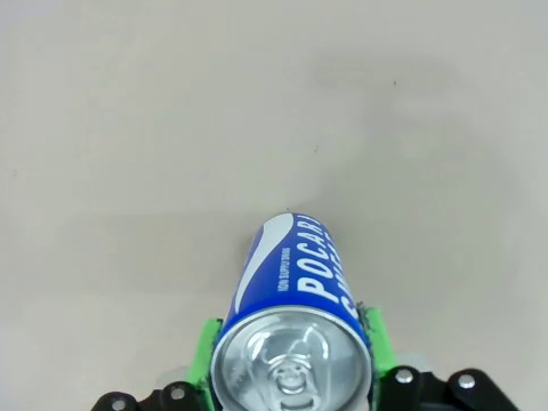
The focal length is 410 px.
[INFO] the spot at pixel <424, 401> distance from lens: 9.7 centimeters
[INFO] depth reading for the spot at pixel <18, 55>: 23.3 centimeters
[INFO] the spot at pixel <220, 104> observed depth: 23.4 centimeters
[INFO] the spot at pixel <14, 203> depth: 25.5 centimeters
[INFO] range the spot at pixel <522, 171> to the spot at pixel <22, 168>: 34.0 centimeters
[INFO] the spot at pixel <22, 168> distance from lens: 25.0 centimeters
